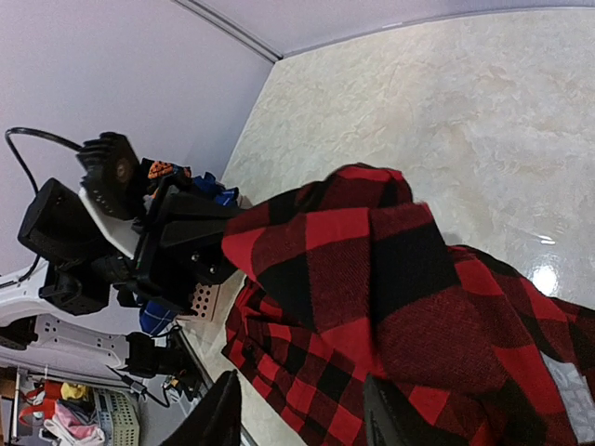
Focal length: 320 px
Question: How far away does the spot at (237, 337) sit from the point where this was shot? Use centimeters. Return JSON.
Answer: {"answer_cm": 48.7}

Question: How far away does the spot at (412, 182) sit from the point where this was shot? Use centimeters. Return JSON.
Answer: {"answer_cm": 35.4}

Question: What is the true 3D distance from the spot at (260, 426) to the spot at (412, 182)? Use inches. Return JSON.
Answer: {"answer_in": 15.8}

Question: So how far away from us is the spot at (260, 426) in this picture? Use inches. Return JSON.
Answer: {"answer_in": 15.8}

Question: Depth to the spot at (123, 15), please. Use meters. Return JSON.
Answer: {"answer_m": 0.546}

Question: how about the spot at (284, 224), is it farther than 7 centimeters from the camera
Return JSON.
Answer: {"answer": true}

